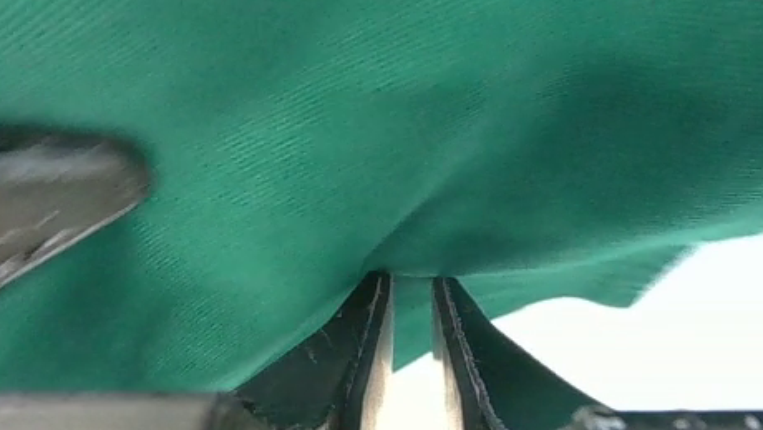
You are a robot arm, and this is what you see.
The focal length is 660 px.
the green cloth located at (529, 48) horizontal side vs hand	right
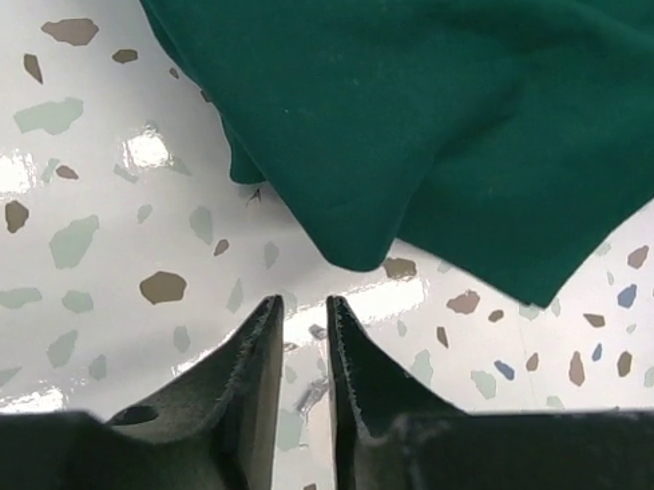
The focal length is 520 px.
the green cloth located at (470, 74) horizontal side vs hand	right
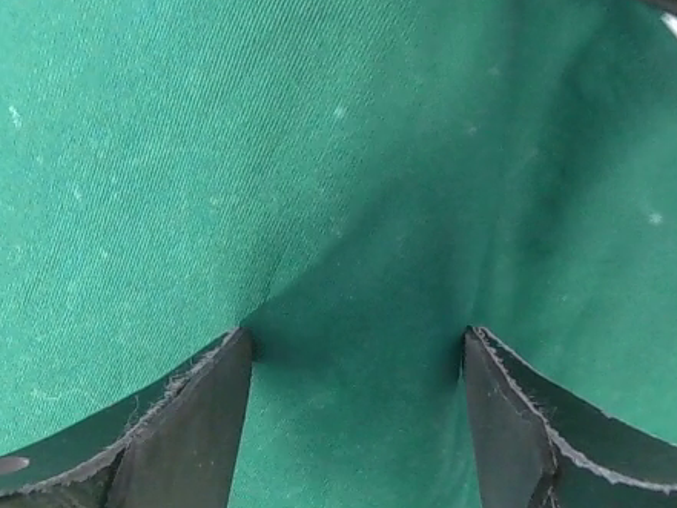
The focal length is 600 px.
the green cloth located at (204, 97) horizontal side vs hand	left
